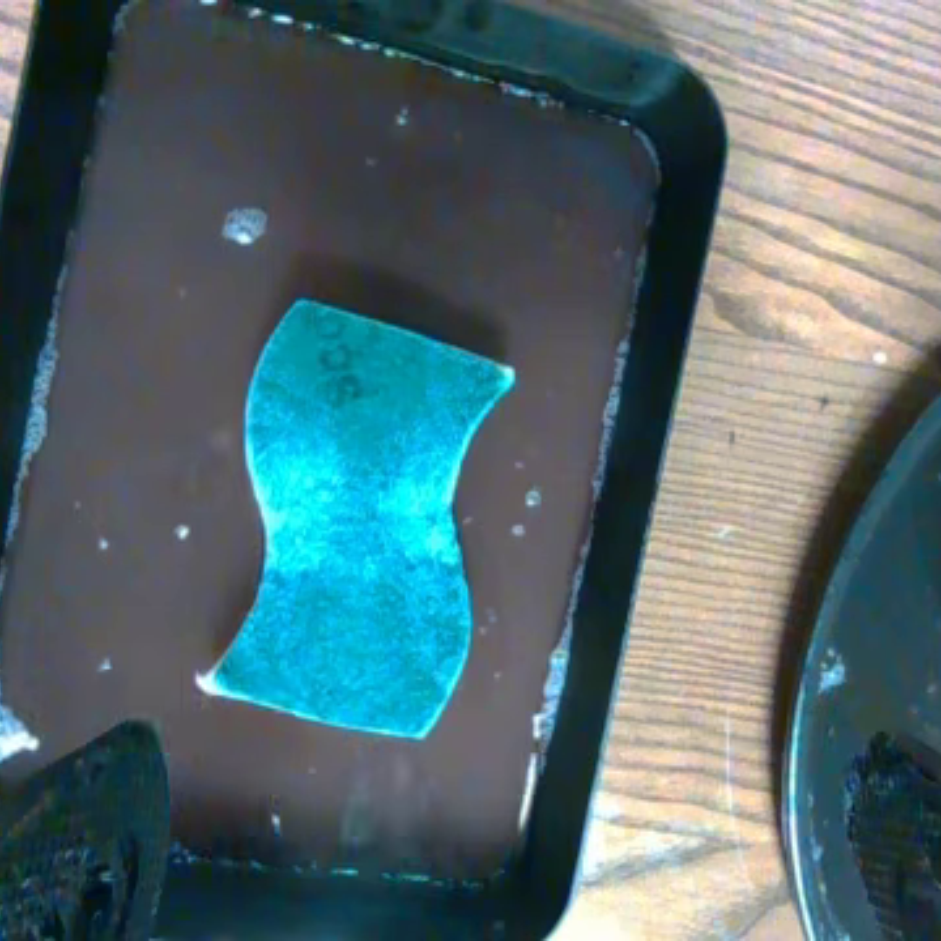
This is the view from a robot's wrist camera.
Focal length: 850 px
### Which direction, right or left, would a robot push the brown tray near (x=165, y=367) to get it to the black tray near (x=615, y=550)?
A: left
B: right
B

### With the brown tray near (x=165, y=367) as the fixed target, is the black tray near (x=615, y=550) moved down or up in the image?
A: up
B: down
A

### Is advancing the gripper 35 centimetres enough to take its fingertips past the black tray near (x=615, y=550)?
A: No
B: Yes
B

